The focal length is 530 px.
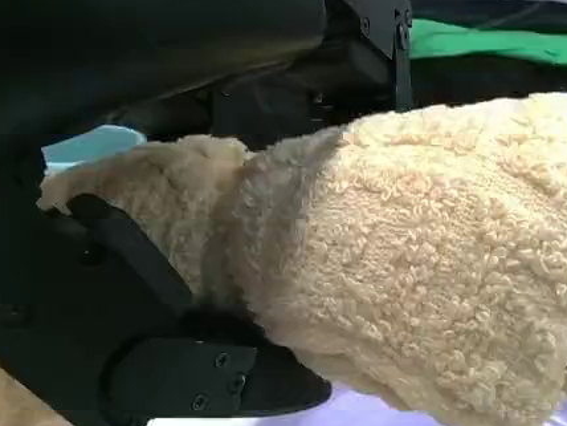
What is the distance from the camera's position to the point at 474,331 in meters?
0.092

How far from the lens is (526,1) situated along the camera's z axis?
0.975 meters

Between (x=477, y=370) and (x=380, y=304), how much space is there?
21 mm

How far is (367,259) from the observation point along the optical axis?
0.319 feet

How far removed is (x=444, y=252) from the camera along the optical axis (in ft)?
0.304

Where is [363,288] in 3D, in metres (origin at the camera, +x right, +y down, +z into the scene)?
(0.015, 0.014, 0.097)

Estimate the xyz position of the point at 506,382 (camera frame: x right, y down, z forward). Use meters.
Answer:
(0.040, 0.031, 0.092)

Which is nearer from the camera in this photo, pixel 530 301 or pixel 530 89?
pixel 530 301

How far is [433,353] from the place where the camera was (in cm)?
9.4

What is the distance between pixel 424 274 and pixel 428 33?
754mm

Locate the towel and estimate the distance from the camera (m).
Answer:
[473, 271], 0.091 m

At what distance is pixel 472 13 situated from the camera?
2.943ft

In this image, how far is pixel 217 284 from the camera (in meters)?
0.111

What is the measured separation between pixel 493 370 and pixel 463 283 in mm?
17

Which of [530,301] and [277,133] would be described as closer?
[530,301]

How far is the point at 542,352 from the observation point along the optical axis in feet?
0.295

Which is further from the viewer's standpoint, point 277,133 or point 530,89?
point 277,133
